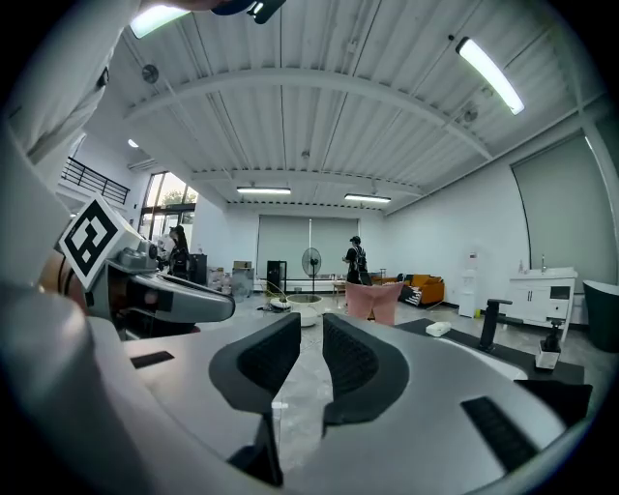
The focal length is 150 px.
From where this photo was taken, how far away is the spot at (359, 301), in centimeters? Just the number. 149
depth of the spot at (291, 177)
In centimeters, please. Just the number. 286
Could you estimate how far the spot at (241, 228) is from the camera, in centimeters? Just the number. 457
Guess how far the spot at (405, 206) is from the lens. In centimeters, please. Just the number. 399
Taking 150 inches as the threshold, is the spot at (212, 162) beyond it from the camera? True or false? false
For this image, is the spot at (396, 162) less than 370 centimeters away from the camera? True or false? true
